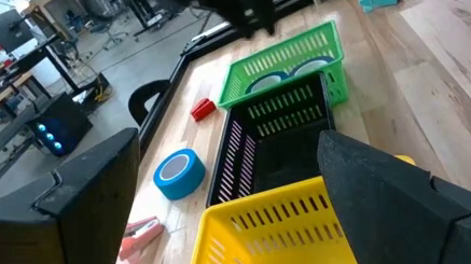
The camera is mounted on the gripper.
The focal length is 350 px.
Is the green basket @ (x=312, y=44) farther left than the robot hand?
no

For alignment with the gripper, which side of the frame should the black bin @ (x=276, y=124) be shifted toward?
left

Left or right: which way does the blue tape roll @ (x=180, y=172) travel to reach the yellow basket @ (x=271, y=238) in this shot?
right

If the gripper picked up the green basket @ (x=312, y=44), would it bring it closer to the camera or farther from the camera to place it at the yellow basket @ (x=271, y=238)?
closer

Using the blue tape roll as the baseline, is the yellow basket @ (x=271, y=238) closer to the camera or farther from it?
closer

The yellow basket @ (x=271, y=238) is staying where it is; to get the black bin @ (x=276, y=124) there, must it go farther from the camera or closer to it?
closer

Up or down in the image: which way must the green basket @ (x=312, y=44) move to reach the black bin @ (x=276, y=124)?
down

